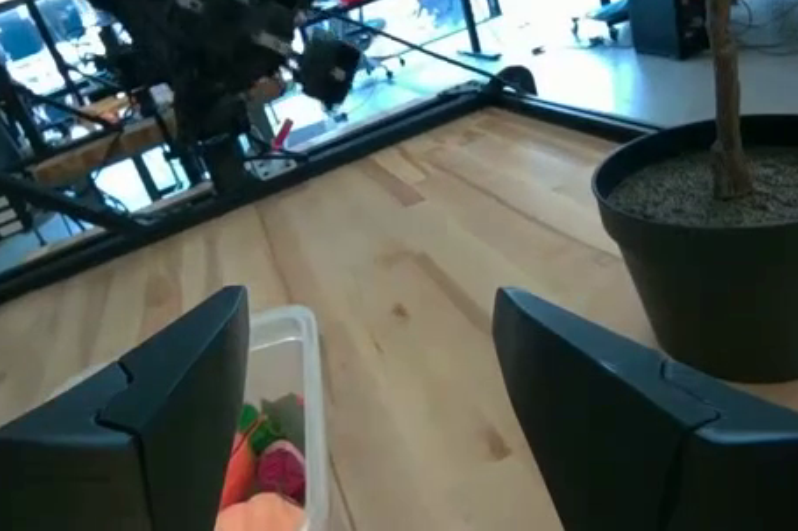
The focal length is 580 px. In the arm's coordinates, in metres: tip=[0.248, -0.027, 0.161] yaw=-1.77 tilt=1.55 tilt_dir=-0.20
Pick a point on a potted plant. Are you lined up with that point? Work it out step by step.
Potted plant: at (742, 302)
Going straight down, the gripper lands: below the image
Gap right in the image ≈ 0.135 m
Gap up in the image ≈ 0.118 m
Image right, in the arm's axes = (cos(yaw), sin(yaw)) = (cos(-1.77), sin(-1.77)) = (-0.198, -0.980)
Image up, in the arm's axes = (-sin(yaw), cos(yaw)) = (0.980, -0.198)
Move = gap right * image right + gap up * image up = 0.135 * (-0.198, -0.980) + 0.118 * (0.980, -0.198) = (0.089, -0.156) m
New position = tip + move = (0.248, -0.027) + (0.089, -0.156) = (0.337, -0.183) m
Length of the move = sqrt(0.089^2 + (-0.156)^2) = 0.180 m
Lined up (within 0.02 m)? 0.180 >= 0.02, so no
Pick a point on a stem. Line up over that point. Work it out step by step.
Stem: at (730, 163)
Going straight down, the gripper lands: below the image
Gap right in the image ≈ 0.158 m
Gap up in the image ≈ 0.156 m
Image right, in the arm's axes = (cos(yaw), sin(yaw)) = (cos(-1.77), sin(-1.77)) = (-0.198, -0.980)
Image up, in the arm's axes = (-sin(yaw), cos(yaw)) = (0.980, -0.198)
Move = gap right * image right + gap up * image up = 0.158 * (-0.198, -0.980) + 0.156 * (0.980, -0.198) = (0.122, -0.186) m
New position = tip + move = (0.248, -0.027) + (0.122, -0.186) = (0.370, -0.213) m
Length of the move = sqrt(0.122^2 + (-0.186)^2) = 0.222 m
Lined up to begin with (within 0.02 m)? 0.222 >= 0.02, so no
